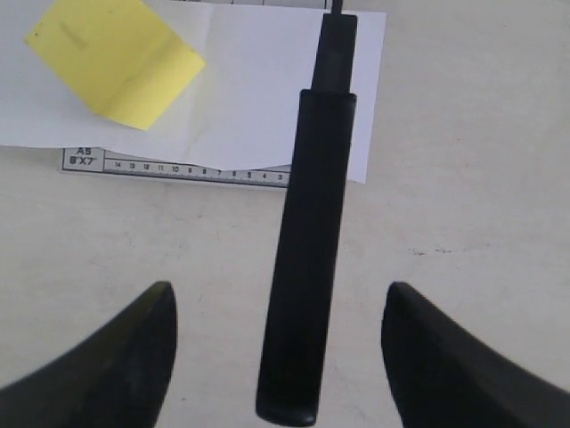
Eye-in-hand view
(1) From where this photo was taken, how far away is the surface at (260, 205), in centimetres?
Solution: The camera is 32.3 centimetres from the surface at (260, 205).
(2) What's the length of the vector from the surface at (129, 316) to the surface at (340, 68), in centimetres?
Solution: It comes to 11.5 centimetres.
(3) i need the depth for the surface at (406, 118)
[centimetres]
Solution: The depth is 30.7 centimetres.
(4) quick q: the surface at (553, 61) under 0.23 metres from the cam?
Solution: no
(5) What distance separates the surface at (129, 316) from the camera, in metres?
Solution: Depth: 0.095 metres.
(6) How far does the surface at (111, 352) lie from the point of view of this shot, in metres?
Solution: The depth is 0.081 metres.
